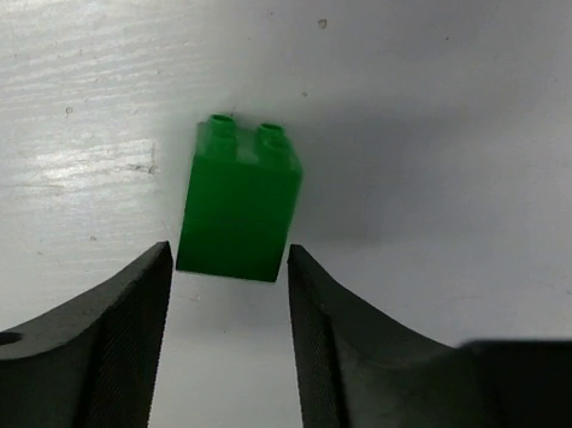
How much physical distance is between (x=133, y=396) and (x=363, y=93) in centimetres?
11.4

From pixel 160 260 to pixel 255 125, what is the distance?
5.7 centimetres

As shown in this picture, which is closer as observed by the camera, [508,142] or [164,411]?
[508,142]

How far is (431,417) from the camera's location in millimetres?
49

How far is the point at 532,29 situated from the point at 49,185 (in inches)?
6.69

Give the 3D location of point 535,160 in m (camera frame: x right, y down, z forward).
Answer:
(0.088, -0.019, 0.173)

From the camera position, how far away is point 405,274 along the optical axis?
0.189 meters

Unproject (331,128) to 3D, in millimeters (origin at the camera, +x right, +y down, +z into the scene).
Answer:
(15, -29, 161)

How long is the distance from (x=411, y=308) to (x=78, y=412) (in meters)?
0.150

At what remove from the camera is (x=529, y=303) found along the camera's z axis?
19.9cm

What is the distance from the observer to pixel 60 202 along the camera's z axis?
6.48 inches

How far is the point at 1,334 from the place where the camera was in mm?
76

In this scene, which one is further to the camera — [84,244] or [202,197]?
[84,244]

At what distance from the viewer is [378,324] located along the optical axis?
0.293ft

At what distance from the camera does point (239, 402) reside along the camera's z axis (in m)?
0.211

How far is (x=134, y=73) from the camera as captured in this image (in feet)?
0.485

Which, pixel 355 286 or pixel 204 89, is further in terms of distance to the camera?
pixel 355 286
